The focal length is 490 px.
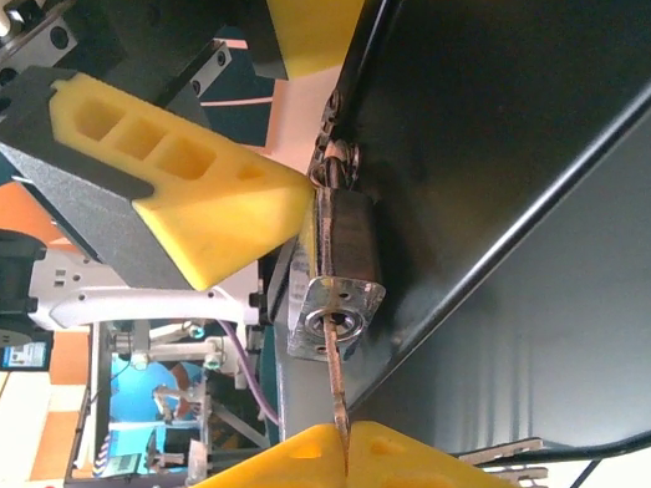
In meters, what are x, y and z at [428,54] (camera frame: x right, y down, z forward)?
(0.022, -0.039, 0.104)

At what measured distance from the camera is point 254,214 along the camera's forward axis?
0.378 ft

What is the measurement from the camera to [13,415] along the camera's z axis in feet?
12.208

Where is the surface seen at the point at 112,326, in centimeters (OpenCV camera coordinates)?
(-43.5, 17.0, 100.2)

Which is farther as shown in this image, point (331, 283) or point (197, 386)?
point (197, 386)

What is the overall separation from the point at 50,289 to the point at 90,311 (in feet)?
0.120

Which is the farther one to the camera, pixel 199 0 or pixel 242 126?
pixel 242 126

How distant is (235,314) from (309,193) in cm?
34.8

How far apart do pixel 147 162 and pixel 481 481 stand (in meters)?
0.090

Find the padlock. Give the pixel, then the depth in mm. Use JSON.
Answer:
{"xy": [345, 259], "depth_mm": 104}

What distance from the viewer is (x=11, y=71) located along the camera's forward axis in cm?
13.2

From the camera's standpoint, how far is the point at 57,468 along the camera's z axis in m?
3.589

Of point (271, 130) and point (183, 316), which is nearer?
point (183, 316)

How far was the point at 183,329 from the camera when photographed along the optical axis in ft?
4.421

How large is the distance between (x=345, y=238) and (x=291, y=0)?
0.102 meters

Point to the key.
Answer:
(337, 384)

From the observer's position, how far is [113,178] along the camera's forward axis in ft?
0.348

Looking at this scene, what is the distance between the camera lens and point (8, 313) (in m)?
0.404

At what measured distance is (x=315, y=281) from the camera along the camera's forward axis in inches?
4.03
